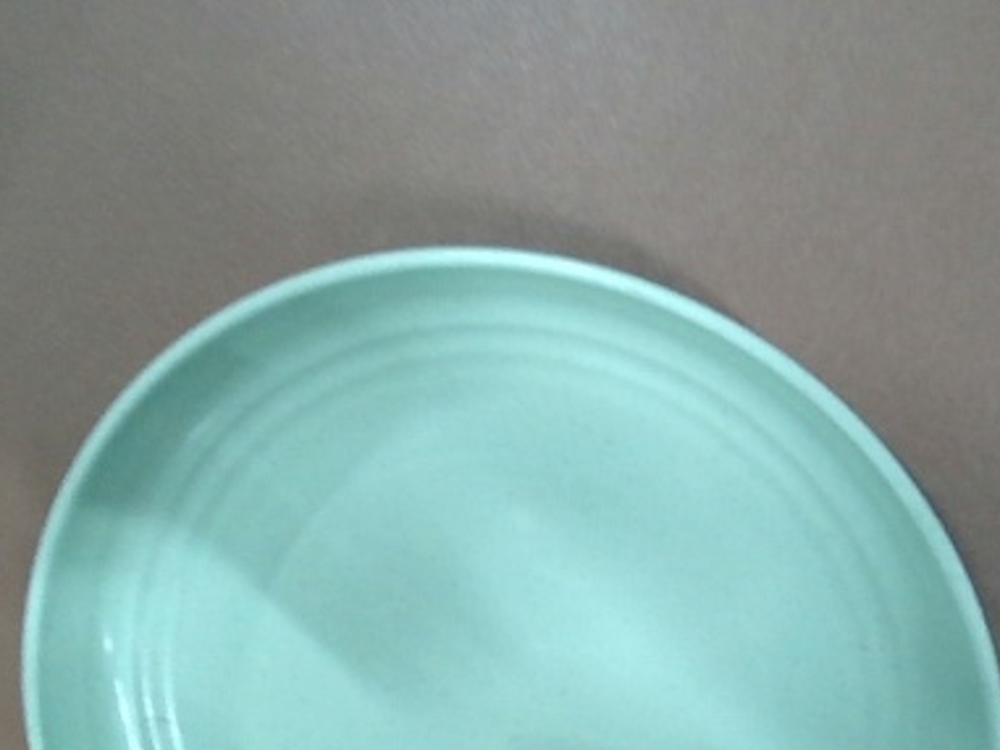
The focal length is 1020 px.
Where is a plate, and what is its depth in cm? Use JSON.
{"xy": [484, 520], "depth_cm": 21.0}
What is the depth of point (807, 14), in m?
0.179
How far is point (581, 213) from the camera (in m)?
0.195
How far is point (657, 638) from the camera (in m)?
0.207
